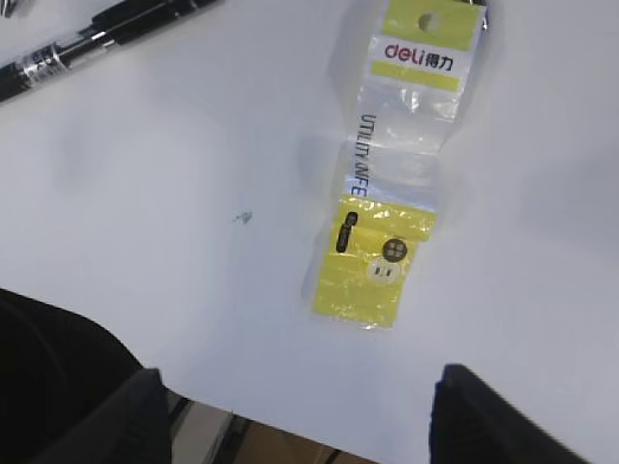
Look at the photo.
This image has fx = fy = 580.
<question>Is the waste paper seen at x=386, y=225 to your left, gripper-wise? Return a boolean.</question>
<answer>False</answer>
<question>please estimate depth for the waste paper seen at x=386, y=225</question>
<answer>Roughly 23.6 cm</answer>
